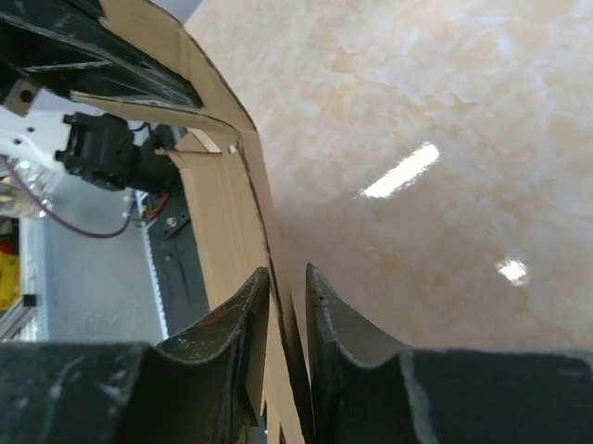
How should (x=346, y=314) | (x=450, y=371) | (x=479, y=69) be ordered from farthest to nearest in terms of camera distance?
1. (x=479, y=69)
2. (x=346, y=314)
3. (x=450, y=371)

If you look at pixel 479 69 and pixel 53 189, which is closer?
pixel 479 69

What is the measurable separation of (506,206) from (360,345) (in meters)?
0.260

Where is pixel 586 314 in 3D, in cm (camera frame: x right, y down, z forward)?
(19.5, 6.1, 24.1)

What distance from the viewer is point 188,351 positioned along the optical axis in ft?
0.226

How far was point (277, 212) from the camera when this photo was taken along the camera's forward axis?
421 millimetres

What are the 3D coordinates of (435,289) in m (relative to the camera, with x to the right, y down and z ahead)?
(0.116, 0.054, 0.302)

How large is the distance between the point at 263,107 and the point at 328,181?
0.501 ft

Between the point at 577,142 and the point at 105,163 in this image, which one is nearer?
the point at 577,142

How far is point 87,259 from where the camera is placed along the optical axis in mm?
669

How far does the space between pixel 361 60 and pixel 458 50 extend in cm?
10.0

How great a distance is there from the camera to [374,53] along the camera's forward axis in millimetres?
381

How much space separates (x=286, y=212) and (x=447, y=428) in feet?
1.260

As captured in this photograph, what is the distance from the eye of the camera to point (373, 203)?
1.148 ft

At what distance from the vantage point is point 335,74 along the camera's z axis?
40.7cm

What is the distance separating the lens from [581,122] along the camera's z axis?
263 millimetres

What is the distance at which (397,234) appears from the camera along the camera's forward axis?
330 millimetres
